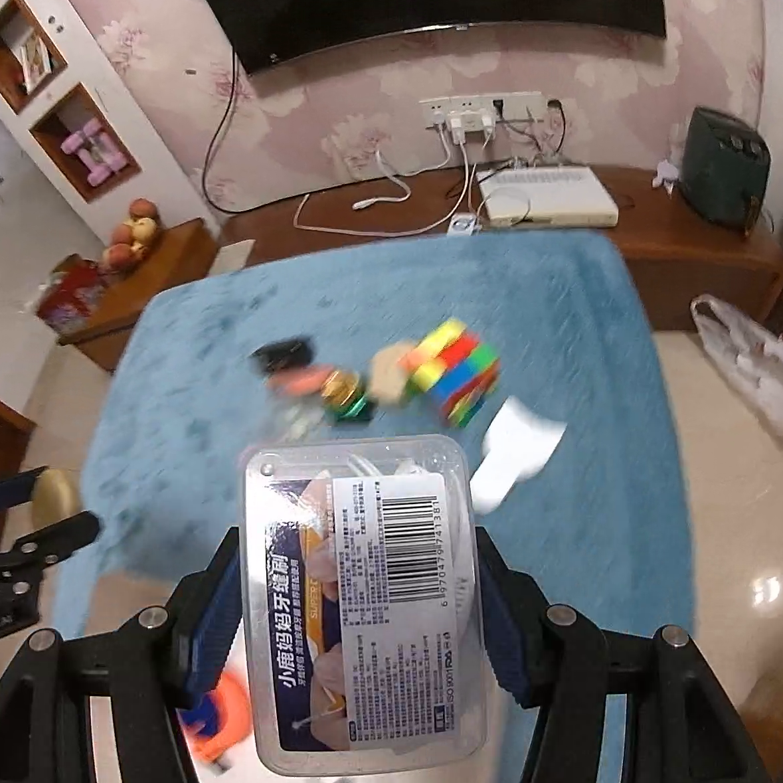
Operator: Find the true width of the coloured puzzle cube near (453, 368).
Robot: approximately 6.5 cm
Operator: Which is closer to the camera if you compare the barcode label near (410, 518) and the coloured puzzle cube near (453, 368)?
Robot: the barcode label
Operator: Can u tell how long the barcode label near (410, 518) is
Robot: approximately 2.5 cm
